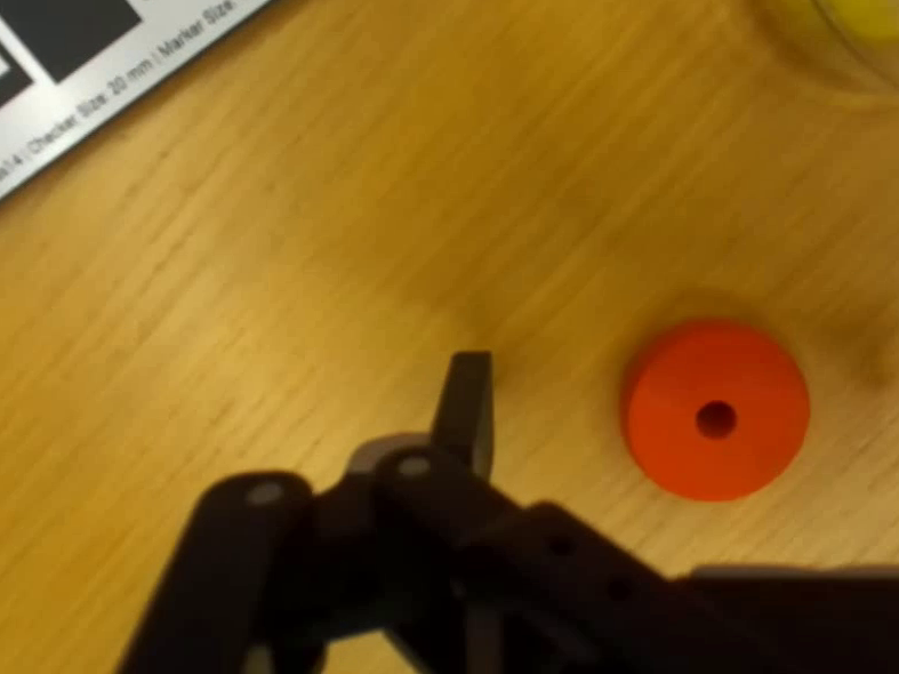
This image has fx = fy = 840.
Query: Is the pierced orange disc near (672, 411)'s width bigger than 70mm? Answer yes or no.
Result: no
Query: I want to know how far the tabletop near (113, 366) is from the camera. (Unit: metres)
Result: 0.169m
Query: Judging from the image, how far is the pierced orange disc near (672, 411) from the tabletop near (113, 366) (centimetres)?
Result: 11.2cm
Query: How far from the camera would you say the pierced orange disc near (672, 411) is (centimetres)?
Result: 16.3cm
